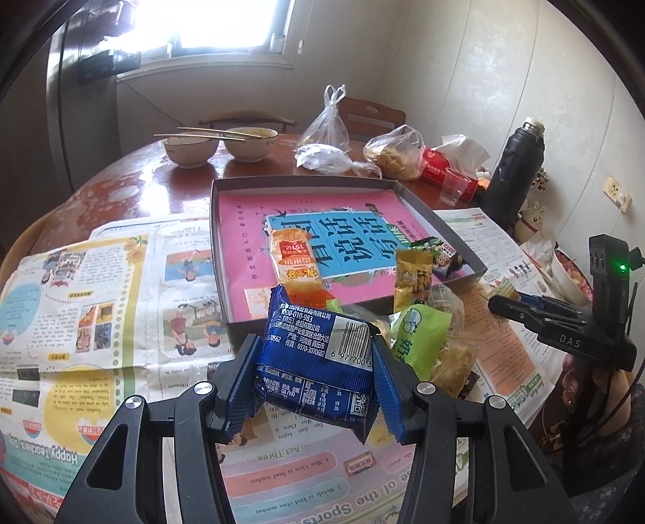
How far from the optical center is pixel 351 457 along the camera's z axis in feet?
0.446

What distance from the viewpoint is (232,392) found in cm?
7.6

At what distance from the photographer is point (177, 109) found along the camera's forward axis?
88.6 cm

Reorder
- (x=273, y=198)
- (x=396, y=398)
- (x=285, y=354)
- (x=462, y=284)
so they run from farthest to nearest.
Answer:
1. (x=273, y=198)
2. (x=462, y=284)
3. (x=285, y=354)
4. (x=396, y=398)

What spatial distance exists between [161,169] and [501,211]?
0.749 metres

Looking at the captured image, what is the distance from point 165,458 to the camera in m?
0.106

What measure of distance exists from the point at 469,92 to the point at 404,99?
45.1cm

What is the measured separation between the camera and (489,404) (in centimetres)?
6.1

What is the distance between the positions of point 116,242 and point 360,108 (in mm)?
1283

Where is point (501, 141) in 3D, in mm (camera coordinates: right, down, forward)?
(764, -561, 707)

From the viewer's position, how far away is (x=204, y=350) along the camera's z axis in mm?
174

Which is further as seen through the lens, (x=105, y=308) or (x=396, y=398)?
(x=105, y=308)

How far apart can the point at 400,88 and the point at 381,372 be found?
1.595m

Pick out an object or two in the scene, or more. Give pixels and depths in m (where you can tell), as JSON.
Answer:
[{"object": "blue snack packet", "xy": [319, 363], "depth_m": 0.102}, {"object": "dark packet", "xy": [444, 258], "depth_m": 0.268}, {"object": "shallow dark box", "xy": [220, 258]}, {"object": "orange packet", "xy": [294, 262], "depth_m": 0.213}]

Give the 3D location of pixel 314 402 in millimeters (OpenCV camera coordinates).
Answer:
(-1, 51, 92)

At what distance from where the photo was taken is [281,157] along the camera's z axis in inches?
19.84

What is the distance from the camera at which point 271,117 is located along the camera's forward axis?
1.079m

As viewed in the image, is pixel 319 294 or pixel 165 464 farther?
pixel 319 294
